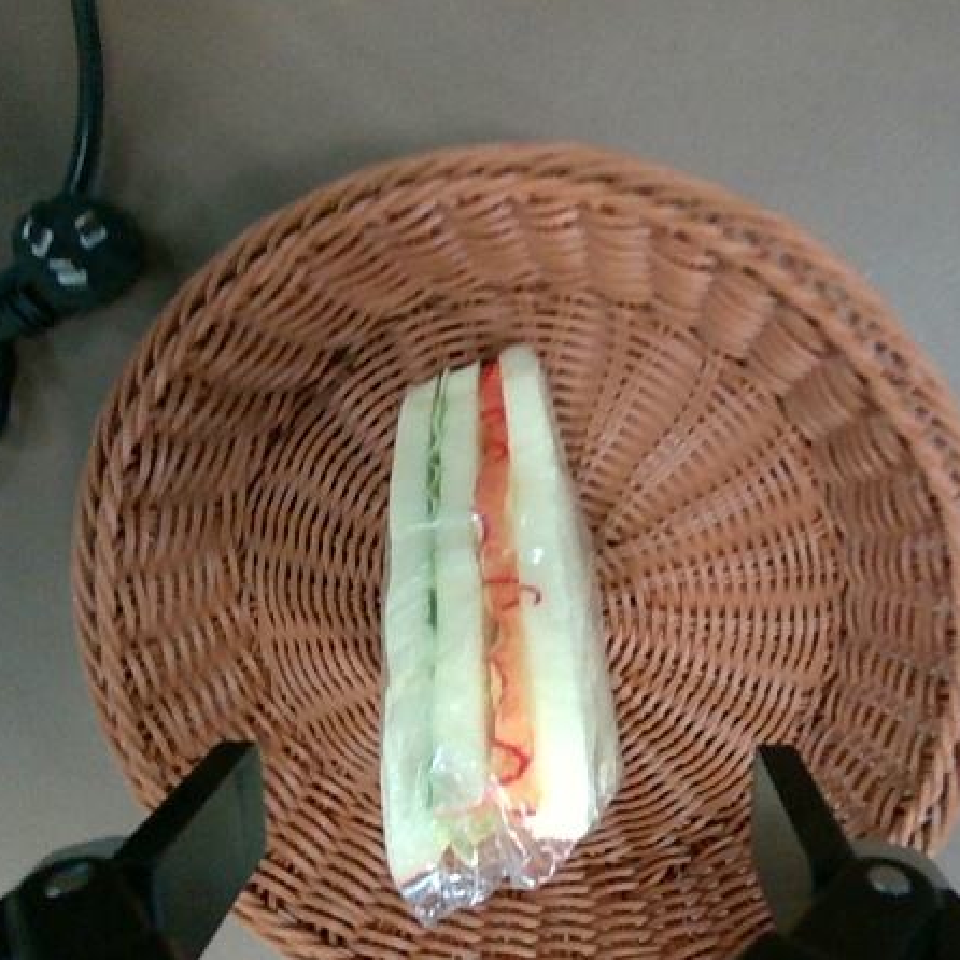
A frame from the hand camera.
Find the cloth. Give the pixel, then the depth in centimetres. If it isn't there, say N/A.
N/A
You're looking through the wrist camera. How would you move to aim straight at the basket at x=806, y=416? If it isn't there, say N/A.
Jog 8.7 cm right and 5.8 cm up.
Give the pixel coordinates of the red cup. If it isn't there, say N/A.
N/A
